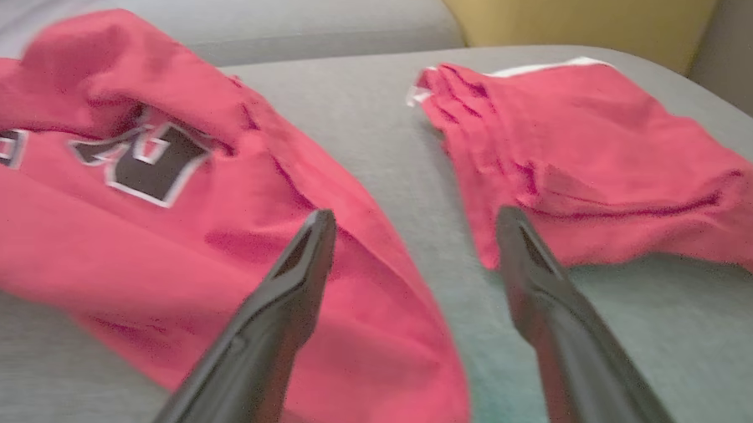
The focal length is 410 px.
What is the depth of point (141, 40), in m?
0.214
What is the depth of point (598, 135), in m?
0.193
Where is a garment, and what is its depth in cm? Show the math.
Pixel: (120, 195)
Edges: (144, 373), (269, 104)
Size in the image = √((269 − 144)² + (373 − 104)²) = 297 px
Physical size ≈ 12.3 cm
Distance = focal length × physical size ÷ size in the image = 410 × 12.3 ÷ 297 = 17.0 cm
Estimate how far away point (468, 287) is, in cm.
17.2
